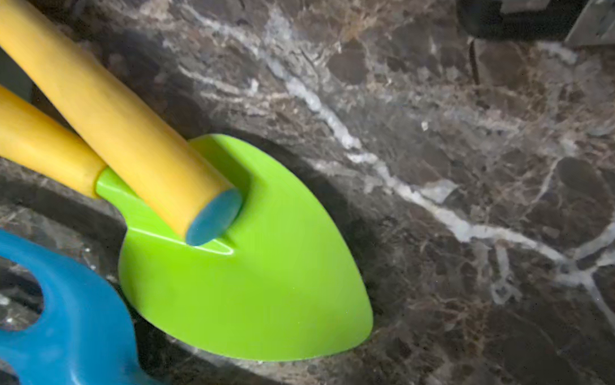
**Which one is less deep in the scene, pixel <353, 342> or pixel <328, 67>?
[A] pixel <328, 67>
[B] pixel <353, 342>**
B

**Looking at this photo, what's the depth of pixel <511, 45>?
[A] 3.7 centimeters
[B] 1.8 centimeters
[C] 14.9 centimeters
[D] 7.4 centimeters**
C

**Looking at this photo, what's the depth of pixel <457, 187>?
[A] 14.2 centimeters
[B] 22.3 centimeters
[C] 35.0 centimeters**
A

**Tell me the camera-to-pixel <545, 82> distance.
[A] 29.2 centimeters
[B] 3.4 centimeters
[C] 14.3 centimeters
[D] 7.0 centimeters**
C

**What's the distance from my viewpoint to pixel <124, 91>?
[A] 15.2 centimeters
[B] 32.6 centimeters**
A

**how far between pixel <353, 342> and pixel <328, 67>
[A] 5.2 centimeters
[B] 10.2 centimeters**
B

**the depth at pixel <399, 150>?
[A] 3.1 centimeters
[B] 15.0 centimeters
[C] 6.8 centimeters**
B

